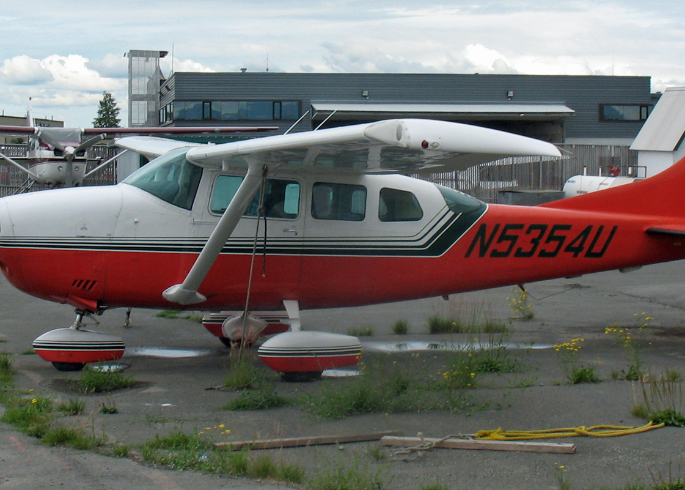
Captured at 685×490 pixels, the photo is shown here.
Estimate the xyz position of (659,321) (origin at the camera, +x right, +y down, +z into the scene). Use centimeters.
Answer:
(421, 101, 1111)

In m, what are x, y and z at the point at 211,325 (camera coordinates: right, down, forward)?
(-1.48, 0.91, 9.63)

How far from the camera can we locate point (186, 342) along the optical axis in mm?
10067

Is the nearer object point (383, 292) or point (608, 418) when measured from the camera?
point (608, 418)

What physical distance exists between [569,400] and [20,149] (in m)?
28.6

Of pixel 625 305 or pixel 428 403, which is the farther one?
pixel 625 305

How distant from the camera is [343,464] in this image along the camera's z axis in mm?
5417

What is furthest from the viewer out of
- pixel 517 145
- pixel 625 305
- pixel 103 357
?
pixel 625 305

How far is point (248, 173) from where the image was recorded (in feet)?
25.4

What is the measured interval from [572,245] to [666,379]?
6.98 ft

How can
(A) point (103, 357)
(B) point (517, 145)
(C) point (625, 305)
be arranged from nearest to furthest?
(B) point (517, 145), (A) point (103, 357), (C) point (625, 305)

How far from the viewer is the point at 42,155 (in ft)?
93.1

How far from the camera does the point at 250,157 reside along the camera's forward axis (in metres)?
7.62

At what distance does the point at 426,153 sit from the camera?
689 cm

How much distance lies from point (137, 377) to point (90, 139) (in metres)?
21.8

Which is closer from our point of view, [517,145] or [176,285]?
[517,145]

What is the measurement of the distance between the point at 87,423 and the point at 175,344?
3.47 m

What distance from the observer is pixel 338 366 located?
8.05 metres

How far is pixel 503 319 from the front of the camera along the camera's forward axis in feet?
38.0

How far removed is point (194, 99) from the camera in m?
52.9

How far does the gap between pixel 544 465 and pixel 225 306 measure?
4366mm

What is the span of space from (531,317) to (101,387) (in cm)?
623

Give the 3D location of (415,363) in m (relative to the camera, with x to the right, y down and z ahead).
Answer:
(0.75, 1.22, 8.72)
